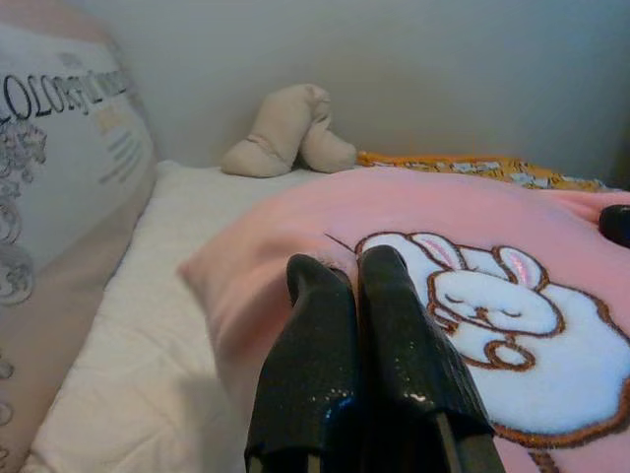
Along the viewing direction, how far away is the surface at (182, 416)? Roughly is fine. 40 cm
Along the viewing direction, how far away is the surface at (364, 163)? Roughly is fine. 156 cm
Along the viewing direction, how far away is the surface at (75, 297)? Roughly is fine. 51 cm
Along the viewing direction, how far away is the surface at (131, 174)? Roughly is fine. 88 cm
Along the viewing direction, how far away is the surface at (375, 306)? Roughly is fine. 7 cm
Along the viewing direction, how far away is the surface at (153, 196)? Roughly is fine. 102 cm
